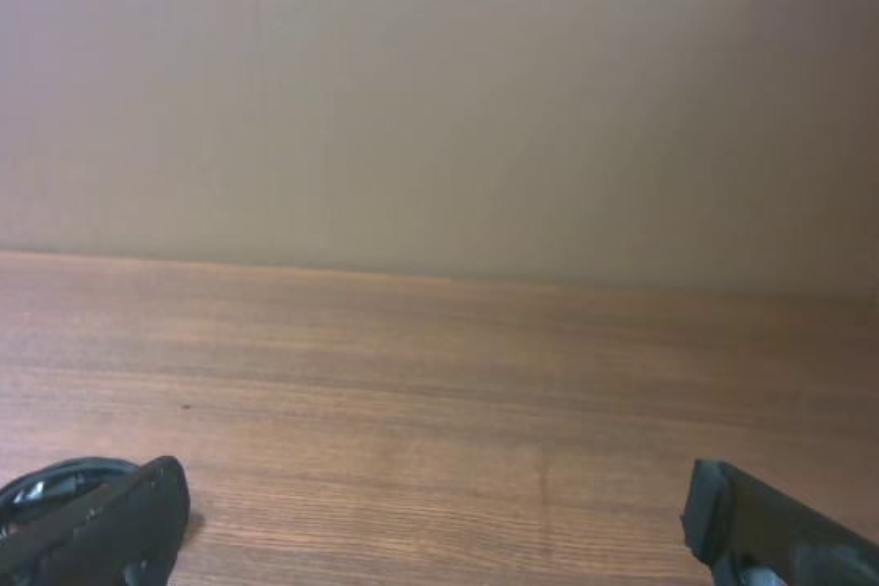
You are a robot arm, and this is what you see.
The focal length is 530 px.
Is the coil at pixel (36, 498) located at the right of the gripper, in this picture? Reply YES or NO.

NO

Please estimate how far the coil at pixel (36, 498) lies ahead of the gripper tips along its pointing axis. Tell me briefly.

14.0cm along the approach axis.

Q: Based on the wrist camera image, which vertical direction must the end effector shift to point directly at the coil at pixel (36, 498)? Answer in a sentence.

The answer is down.

